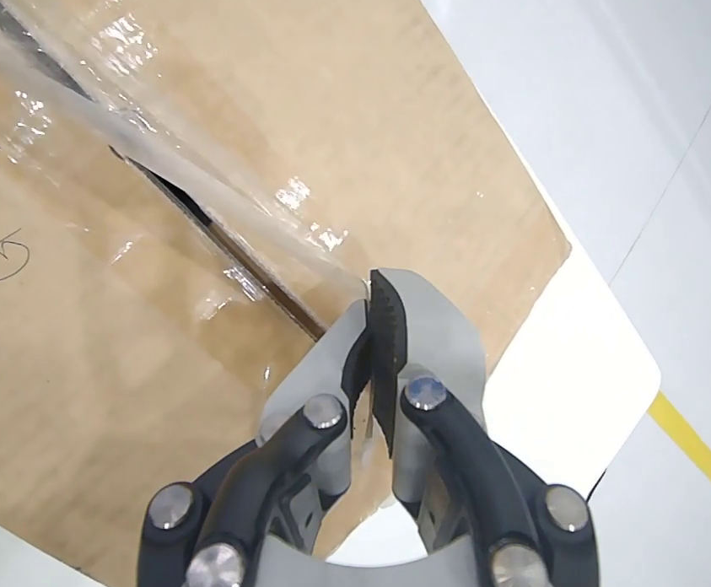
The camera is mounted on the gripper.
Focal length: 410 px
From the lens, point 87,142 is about 12.3 centimetres away.
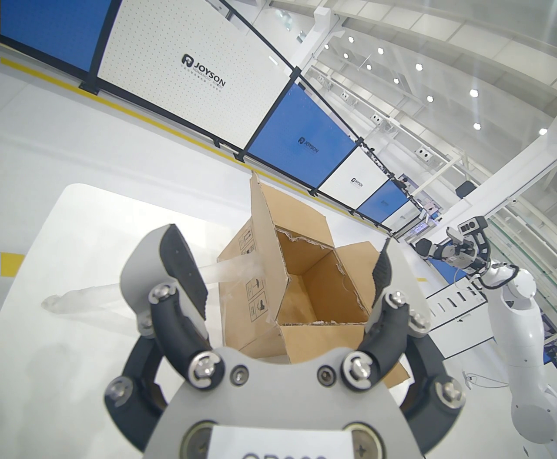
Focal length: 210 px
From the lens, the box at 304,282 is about 66.9 centimetres away.
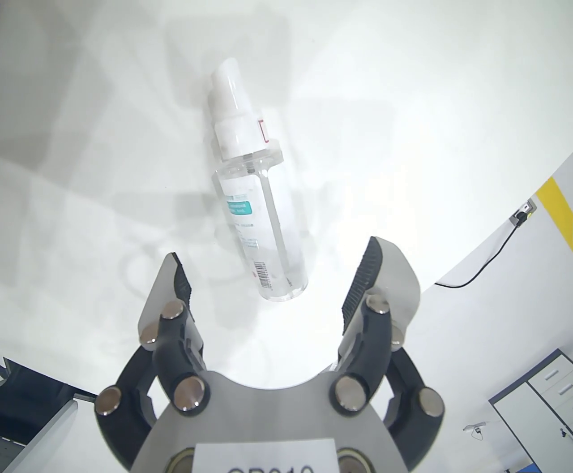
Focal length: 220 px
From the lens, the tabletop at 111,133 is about 13.0 centimetres away.
